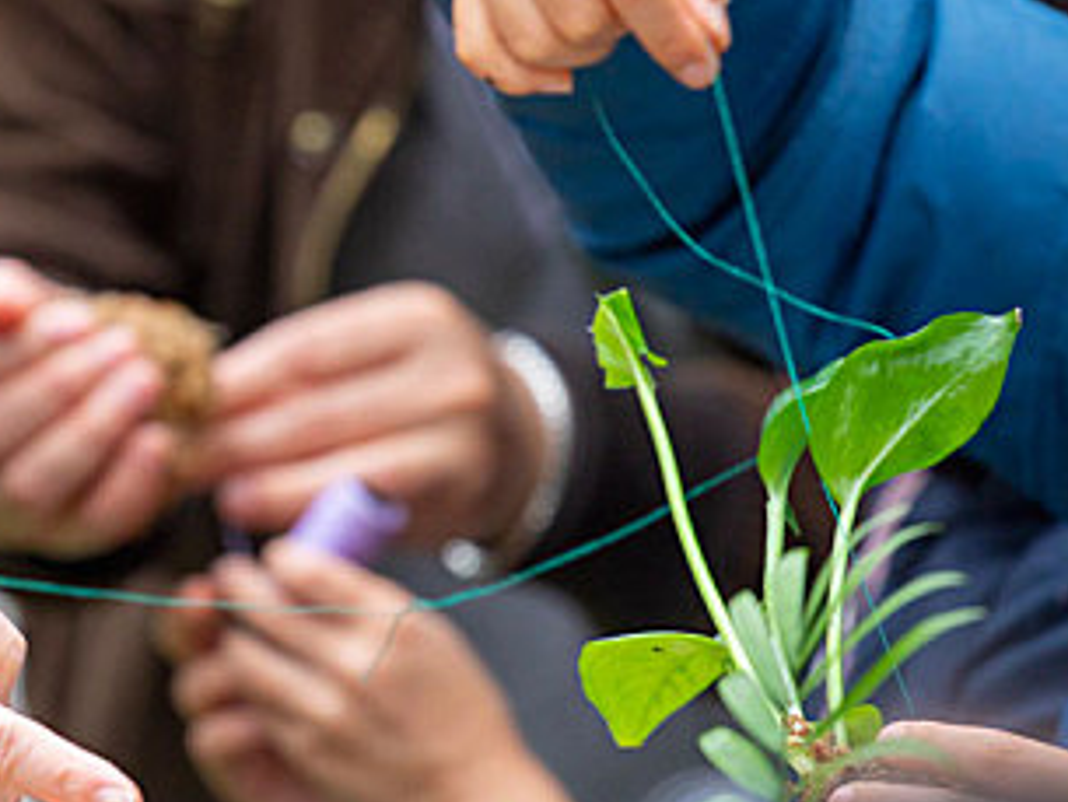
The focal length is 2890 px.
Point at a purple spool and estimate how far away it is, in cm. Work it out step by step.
Pixel: (348, 523)
Opposite edges: (288, 530), (404, 520)
Size in pixels = √((404 - 288)² + (530 - 520)²) = 116 px
Real size ≈ 4.7 cm
Distance from the camera = focal length · real size / size in pixels = 2890 · 4.7 / 116 = 117.1 cm
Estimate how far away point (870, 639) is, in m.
0.763
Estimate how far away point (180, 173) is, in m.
1.365
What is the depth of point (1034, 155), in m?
0.835
